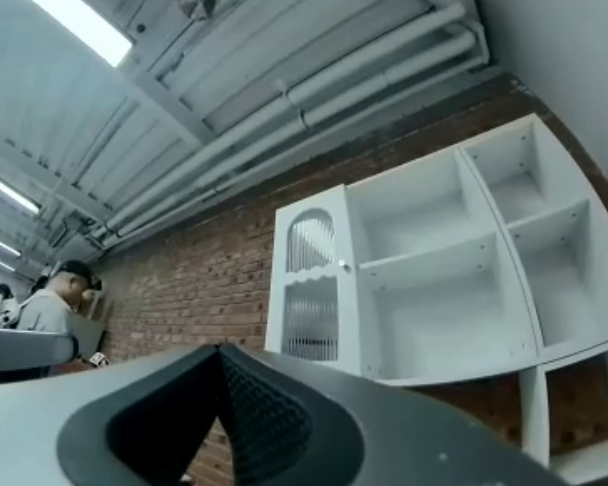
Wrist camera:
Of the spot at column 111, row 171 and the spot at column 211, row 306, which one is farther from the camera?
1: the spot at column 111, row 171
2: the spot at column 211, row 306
1: the spot at column 111, row 171

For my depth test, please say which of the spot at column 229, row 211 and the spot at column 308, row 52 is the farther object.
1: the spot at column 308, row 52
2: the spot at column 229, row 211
2: the spot at column 229, row 211

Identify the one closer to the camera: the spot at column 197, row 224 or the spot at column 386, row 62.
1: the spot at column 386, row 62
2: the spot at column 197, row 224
1: the spot at column 386, row 62

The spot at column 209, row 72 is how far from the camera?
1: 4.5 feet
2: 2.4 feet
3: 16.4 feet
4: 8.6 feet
1: 4.5 feet

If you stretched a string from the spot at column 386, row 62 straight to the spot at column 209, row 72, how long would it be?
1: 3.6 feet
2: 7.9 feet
1: 3.6 feet

